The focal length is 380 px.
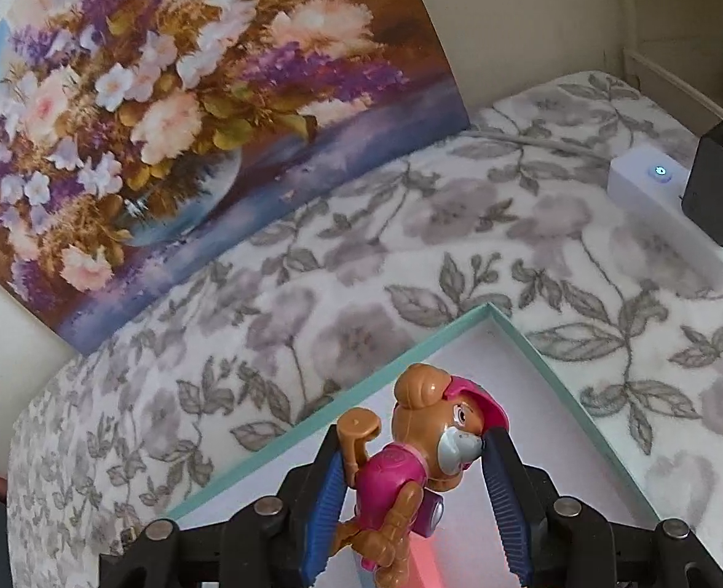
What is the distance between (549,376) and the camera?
16.8 cm

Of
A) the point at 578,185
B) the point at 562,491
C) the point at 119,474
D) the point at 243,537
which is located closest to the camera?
the point at 243,537

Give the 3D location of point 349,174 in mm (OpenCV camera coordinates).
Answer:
(-14, -115, 354)

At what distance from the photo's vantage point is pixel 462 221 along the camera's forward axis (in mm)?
273

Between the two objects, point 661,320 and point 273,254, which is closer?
point 661,320

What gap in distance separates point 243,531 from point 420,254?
0.756ft

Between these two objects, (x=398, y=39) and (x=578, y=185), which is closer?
(x=578, y=185)

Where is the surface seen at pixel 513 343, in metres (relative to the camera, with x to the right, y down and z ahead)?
(0.083, 0.026, 0.193)

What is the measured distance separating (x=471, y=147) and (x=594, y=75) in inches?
7.61

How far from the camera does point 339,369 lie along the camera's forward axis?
252 millimetres

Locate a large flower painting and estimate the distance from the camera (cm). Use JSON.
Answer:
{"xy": [172, 104], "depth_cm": 27.8}

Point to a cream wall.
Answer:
[529, 12]

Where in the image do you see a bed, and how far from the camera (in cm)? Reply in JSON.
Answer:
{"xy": [590, 295], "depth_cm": 20.2}

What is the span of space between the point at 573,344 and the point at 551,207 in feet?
0.356

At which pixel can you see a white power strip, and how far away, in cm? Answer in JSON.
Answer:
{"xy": [651, 197], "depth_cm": 18.7}

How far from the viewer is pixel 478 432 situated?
0.106m

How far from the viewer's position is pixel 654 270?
189 mm

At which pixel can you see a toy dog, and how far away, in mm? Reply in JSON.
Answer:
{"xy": [412, 467], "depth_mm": 96}

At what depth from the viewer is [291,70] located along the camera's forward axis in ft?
0.914

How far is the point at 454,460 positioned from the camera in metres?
0.099

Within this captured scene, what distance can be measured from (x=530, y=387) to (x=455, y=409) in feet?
0.338

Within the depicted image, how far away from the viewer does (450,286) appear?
248 mm
